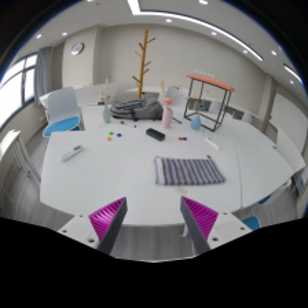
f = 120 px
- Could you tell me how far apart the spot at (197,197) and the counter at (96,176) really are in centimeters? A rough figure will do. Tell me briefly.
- ~44 centimetres
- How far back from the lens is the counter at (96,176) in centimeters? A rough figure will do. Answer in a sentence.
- It's roughly 49 centimetres from the lens.
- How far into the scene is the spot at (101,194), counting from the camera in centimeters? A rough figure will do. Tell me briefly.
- Somewhere near 42 centimetres.
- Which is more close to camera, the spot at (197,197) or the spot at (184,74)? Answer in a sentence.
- The spot at (197,197) is closest.
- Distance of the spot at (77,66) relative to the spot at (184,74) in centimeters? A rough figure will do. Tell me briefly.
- About 263 centimetres, straight-line.
